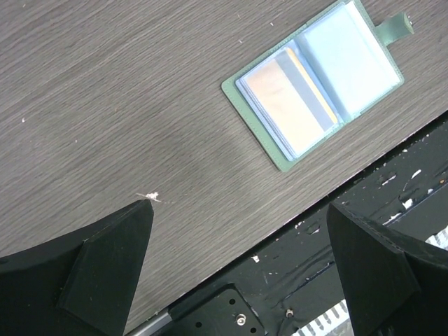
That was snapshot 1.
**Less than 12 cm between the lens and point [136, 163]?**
No.

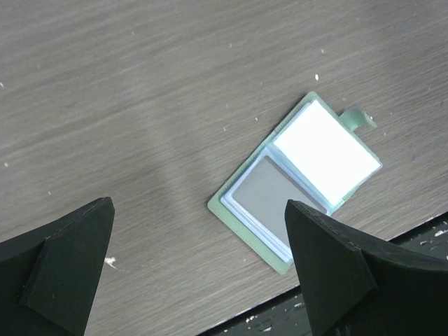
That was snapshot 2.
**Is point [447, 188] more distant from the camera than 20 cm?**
Yes.

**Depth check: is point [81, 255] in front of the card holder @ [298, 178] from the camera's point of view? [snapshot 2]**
Yes.

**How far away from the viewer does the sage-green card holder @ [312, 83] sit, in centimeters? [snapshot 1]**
Approximately 28.1 cm.

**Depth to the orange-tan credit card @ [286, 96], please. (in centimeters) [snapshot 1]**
Approximately 28.1 cm.

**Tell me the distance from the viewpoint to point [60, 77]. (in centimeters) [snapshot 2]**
Approximately 27.0 cm.

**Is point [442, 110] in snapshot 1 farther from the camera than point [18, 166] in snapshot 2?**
Yes.

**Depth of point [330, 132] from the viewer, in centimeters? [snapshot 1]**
Approximately 29.2 cm.

